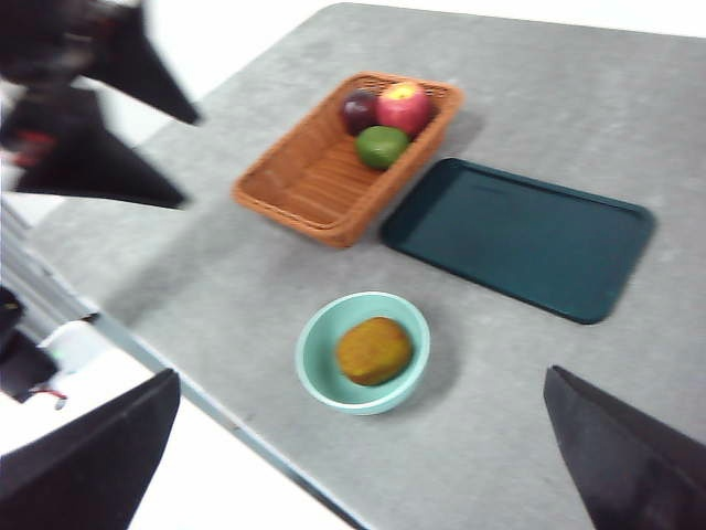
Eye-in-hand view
- the flat dark tray long side: 270 millimetres
